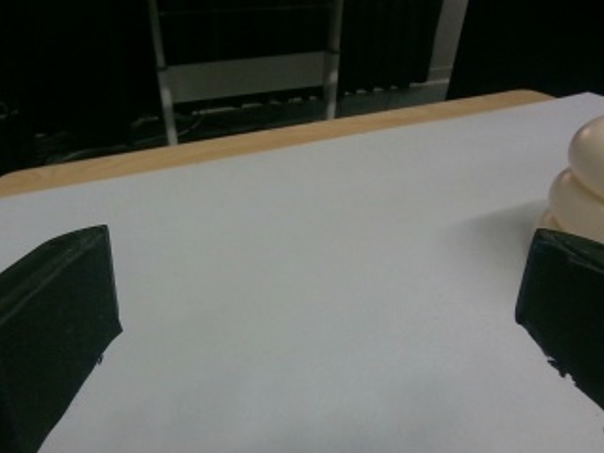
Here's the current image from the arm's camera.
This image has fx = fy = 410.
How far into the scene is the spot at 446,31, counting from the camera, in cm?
255.5

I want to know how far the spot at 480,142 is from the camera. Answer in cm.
47.6

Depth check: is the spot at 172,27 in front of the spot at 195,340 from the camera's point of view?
nope

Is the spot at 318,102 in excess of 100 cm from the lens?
yep

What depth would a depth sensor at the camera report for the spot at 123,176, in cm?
38.5

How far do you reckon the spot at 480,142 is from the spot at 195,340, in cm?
39.3

